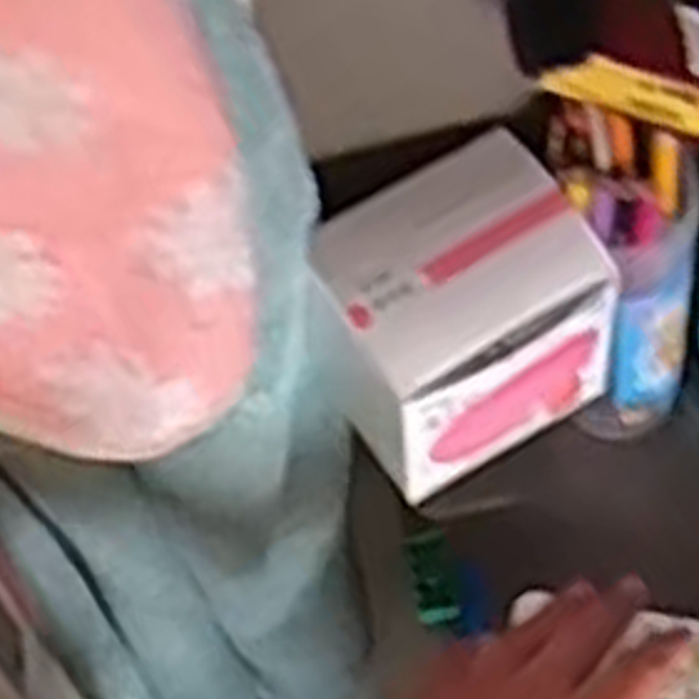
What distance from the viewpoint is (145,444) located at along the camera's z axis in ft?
1.636

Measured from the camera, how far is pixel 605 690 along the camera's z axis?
0.557m

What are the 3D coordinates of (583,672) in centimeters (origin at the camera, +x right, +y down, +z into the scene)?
(7.6, 10.4, 56.9)

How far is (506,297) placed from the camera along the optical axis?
0.531 meters

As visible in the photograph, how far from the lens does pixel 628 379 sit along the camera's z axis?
633 mm

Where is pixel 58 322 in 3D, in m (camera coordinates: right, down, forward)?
(-0.075, -0.007, 0.468)

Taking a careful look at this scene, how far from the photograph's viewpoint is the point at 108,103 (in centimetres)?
38.9

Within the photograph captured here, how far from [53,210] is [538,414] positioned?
210 millimetres

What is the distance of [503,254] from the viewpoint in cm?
53.6

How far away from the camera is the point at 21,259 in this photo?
0.450m

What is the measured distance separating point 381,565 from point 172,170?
0.268 meters

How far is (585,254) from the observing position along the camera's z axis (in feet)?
1.743

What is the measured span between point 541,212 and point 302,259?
7.3 centimetres

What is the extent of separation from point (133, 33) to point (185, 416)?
0.145 meters

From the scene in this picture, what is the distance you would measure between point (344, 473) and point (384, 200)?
124 mm

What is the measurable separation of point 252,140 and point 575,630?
205 millimetres

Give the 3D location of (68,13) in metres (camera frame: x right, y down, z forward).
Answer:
(-0.056, -0.067, 0.366)

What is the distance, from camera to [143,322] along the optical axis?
0.457 metres
